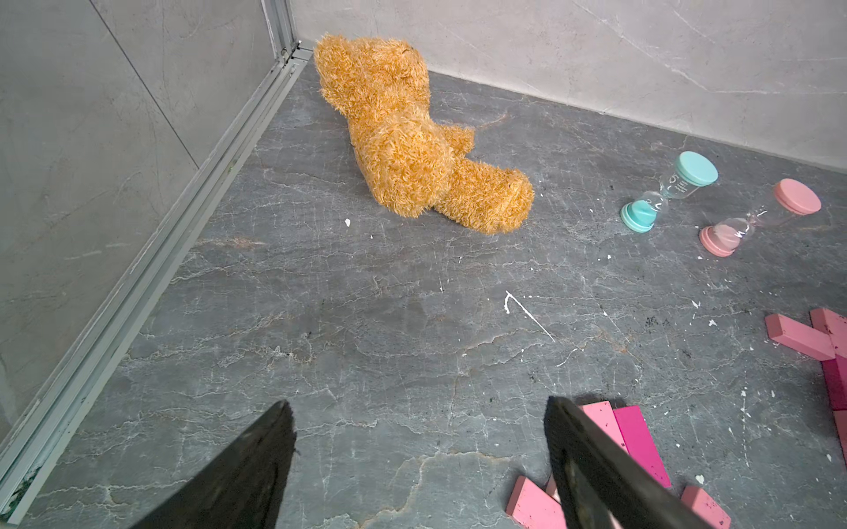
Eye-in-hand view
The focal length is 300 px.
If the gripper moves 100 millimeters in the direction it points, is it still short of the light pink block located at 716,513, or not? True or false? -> false
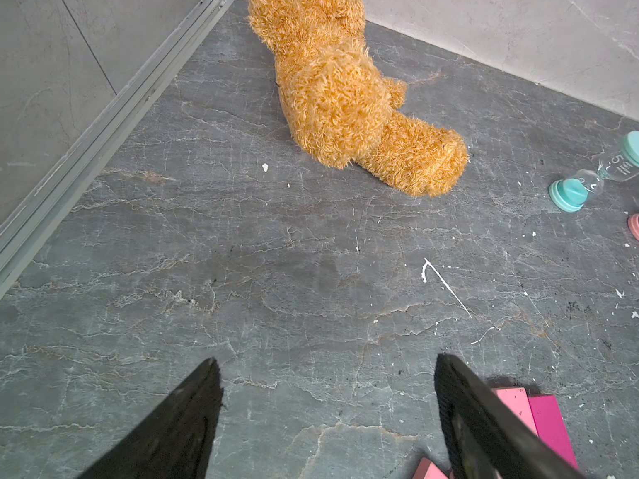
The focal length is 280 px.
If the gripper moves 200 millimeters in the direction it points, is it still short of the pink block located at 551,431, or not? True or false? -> false
